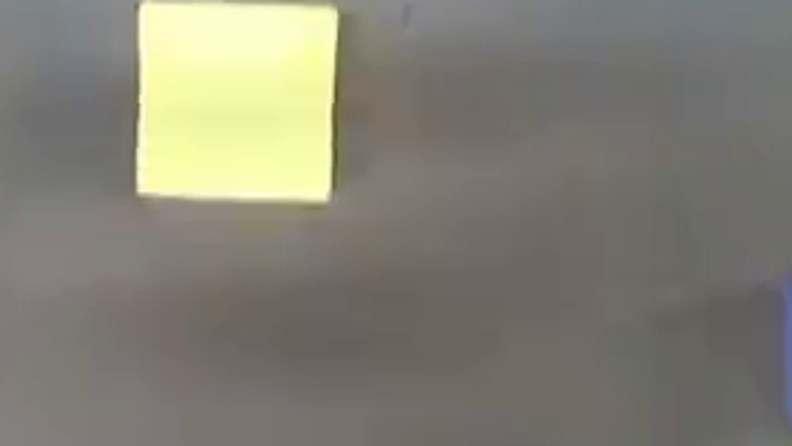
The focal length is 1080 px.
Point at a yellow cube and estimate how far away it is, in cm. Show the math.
Location: (232, 73)
Edge pixels: (233, 200), (240, 2)
Apparent size = √((240 - 233)² + (200 - 2)²) = 198 px
True size ≈ 6.2 cm
Distance from the camera = focal length × true size / apparent size = 1080 × 6.2 / 198 = 33.8 cm
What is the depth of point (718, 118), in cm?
39.6
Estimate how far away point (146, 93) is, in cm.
33.8
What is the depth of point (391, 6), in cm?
39.0
